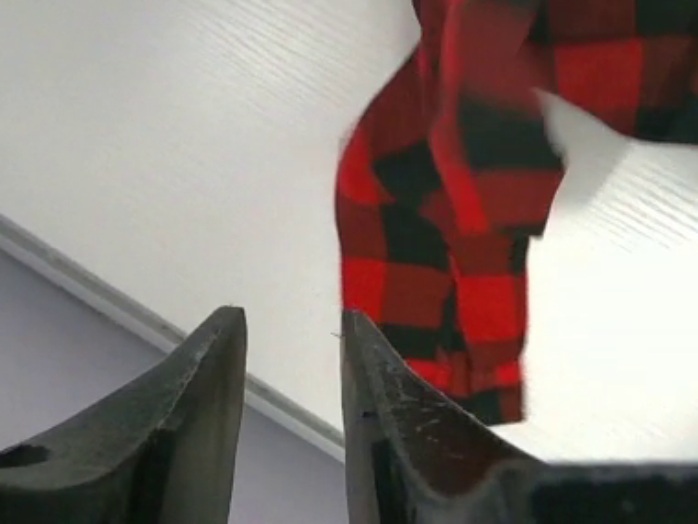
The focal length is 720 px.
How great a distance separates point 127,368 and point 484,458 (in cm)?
42.2

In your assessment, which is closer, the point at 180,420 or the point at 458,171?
the point at 180,420

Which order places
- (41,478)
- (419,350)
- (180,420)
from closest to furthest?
(41,478)
(180,420)
(419,350)

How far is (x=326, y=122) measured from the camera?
1.262 feet

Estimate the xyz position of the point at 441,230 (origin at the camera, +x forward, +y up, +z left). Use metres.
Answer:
(0.385, 0.017, -0.049)

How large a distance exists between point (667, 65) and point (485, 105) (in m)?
0.082

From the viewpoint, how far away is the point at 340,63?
37.2 centimetres

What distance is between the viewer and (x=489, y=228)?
14.91 inches

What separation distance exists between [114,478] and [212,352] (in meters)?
0.052

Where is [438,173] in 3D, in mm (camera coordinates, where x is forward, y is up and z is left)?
(370, 45, -45)

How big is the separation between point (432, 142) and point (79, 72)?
208 millimetres

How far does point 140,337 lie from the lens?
0.488 m

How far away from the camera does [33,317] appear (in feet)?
1.517

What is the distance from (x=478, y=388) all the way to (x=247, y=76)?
0.218 m

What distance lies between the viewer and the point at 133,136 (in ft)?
1.356

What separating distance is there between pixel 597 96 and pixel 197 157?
0.709ft

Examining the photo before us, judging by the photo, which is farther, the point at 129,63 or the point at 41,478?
the point at 129,63

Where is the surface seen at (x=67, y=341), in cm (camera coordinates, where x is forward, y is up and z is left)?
(46.1, -5.1, 18.3)

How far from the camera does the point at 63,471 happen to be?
6.9 centimetres

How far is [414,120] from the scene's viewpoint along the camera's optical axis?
0.364m

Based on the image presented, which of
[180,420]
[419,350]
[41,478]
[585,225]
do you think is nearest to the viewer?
[41,478]

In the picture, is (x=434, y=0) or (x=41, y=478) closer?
(x=41, y=478)

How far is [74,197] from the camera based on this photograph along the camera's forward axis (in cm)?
43.7
